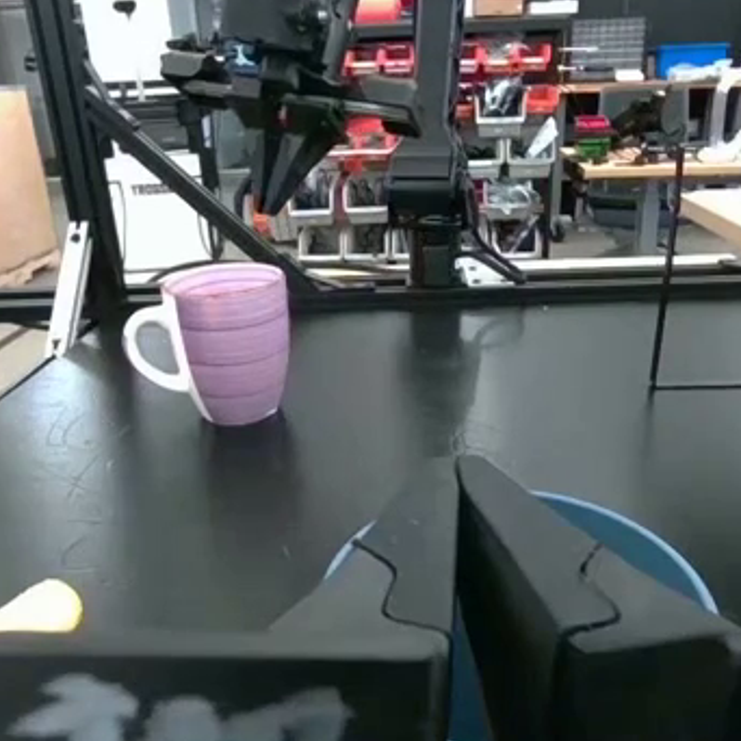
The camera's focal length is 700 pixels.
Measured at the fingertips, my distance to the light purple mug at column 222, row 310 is 15.4 inches.
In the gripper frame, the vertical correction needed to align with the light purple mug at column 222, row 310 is 3.1 inches down.
